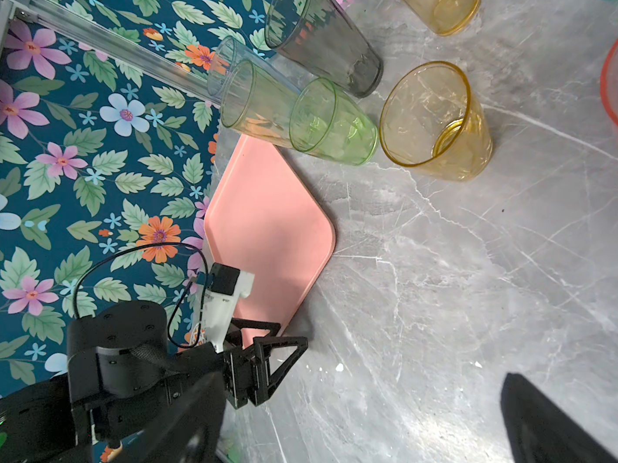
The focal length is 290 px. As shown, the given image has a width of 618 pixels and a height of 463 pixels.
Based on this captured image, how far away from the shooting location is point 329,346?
391 mm

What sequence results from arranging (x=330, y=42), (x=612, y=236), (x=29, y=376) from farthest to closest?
1. (x=29, y=376)
2. (x=330, y=42)
3. (x=612, y=236)

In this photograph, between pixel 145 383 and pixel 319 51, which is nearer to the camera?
pixel 145 383

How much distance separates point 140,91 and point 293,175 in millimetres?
510

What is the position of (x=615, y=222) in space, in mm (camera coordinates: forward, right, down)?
(181, 226, -6)

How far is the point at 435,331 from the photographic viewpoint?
280 mm

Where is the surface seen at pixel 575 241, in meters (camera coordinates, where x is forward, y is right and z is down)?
(0.199, 0.209, 0.008)

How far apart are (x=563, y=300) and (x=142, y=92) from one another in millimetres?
900

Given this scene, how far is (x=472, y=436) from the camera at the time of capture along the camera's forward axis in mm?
243

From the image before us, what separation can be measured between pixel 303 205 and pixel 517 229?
0.31 meters

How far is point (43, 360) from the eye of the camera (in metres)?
0.67

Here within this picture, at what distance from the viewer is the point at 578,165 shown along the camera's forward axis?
0.20 meters

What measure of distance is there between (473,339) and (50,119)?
2.753ft

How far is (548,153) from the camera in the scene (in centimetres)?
22.1

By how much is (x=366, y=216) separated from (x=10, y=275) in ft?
2.22

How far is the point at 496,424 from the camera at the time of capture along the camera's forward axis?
0.23 m

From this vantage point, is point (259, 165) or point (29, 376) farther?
point (29, 376)

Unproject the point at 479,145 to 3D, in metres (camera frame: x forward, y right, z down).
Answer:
(0.223, 0.142, -0.068)

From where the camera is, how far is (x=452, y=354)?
0.27 m

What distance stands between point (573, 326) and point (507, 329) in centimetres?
4.7

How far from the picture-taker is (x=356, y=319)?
1.188 feet

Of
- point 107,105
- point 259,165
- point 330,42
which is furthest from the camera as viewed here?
point 107,105

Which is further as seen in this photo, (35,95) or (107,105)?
(107,105)
